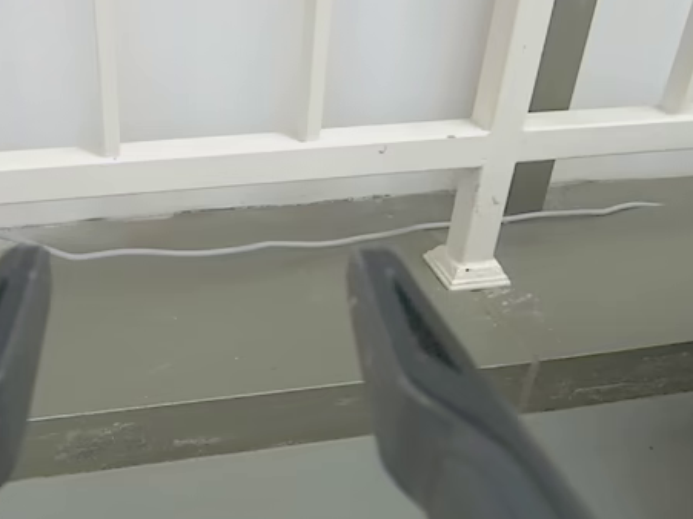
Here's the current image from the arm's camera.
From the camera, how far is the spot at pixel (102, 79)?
62.8 cm.
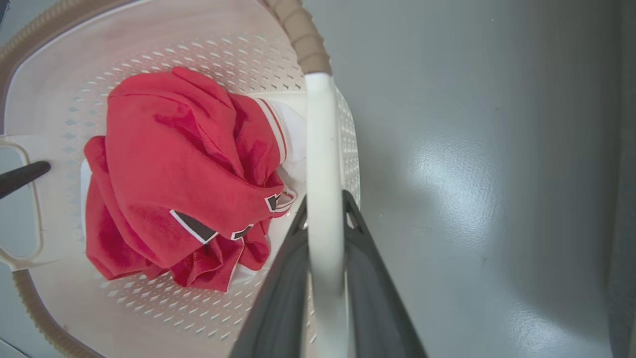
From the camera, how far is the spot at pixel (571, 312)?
23.0 cm.
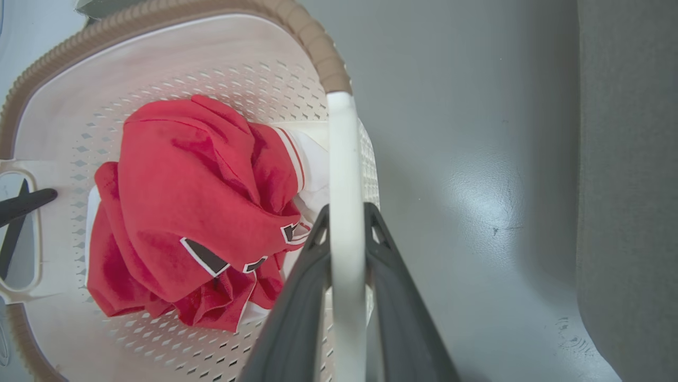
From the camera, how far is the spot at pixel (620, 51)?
16.3 cm.
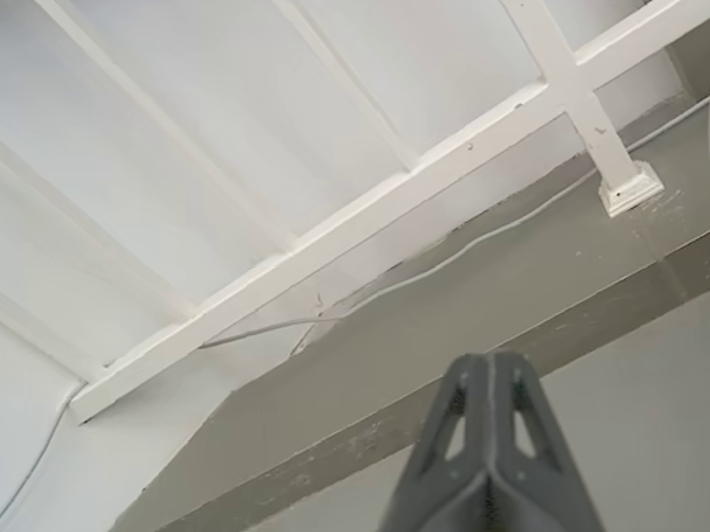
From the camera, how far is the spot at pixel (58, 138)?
104.0 cm.
